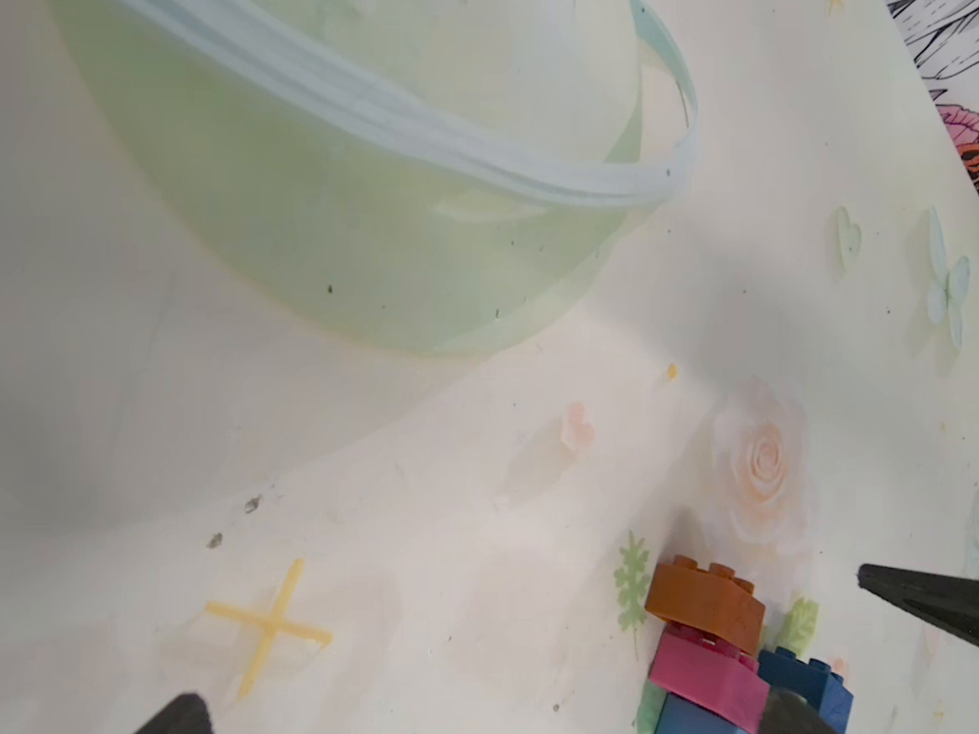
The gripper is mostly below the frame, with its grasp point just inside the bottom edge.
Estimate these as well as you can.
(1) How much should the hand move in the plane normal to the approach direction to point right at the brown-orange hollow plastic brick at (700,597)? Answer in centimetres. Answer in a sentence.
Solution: The in-plane displacement from the gripper axis to the brown-orange hollow plastic brick at (700,597) amounts to 8.0 centimetres to the right and 6.9 centimetres down.
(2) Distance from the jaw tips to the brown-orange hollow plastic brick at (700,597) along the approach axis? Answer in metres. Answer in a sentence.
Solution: The along-axis distance from the fingertips to the brown-orange hollow plastic brick at (700,597) works out to 0.099 metres.
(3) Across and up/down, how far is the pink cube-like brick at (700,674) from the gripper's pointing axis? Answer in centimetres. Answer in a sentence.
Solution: The alignment correction needed for the pink cube-like brick at (700,674) in the gripper's frame is 8.2 centimetres to the right and 9.7 centimetres down.
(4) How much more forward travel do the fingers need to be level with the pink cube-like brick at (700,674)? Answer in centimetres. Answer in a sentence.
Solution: The forward distance from the fingertips along the tool axis to the pink cube-like brick at (700,674) is 8.9 centimetres.
